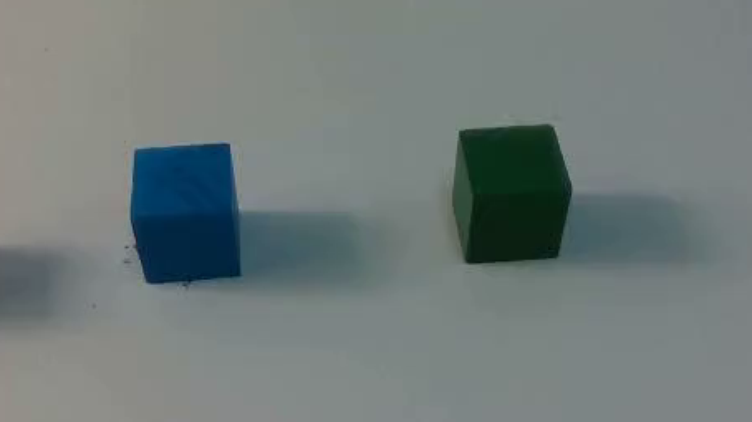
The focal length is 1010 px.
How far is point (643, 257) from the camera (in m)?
0.52
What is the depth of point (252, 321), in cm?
50.0
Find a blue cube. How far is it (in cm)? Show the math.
Pixel: (186, 214)
Edges: (180, 147), (188, 282)
Size in pixels = sqrt((188 - 180)**2 + (282 - 147)**2) = 135 px
Physical size ~ 6.9 cm
Depth = focal length * physical size / size in pixels = 1010 * 6.9 / 135 = 51.6 cm
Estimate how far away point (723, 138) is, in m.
0.58
